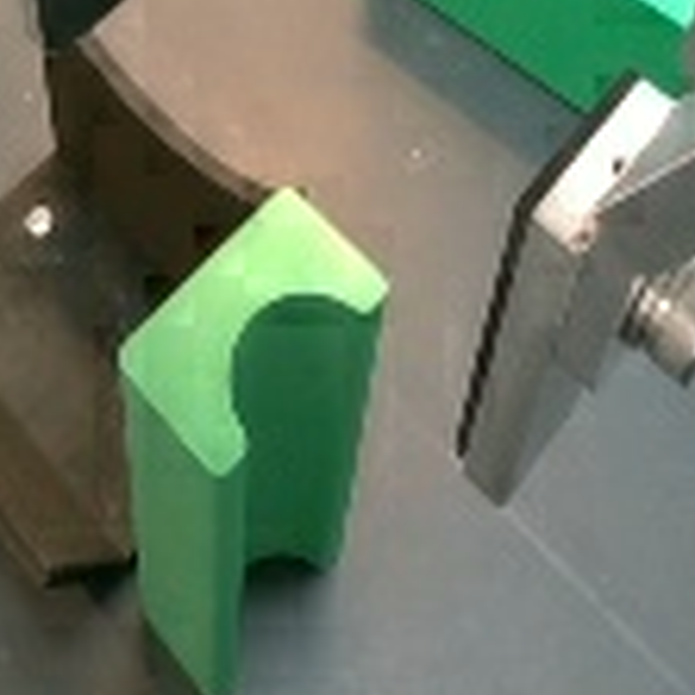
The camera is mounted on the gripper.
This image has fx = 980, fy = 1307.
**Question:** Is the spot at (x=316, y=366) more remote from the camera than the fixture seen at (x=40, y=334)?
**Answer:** nope

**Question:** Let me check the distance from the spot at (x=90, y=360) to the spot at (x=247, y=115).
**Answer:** I'd say 11.4 centimeters.

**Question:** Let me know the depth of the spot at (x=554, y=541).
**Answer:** The spot at (x=554, y=541) sits about 33.1 centimeters away.

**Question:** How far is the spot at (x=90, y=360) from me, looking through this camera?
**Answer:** That's 33.2 centimeters.

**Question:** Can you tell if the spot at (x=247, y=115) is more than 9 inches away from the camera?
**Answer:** yep

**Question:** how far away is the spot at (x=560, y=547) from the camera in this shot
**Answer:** About 33.0 centimeters from the camera.

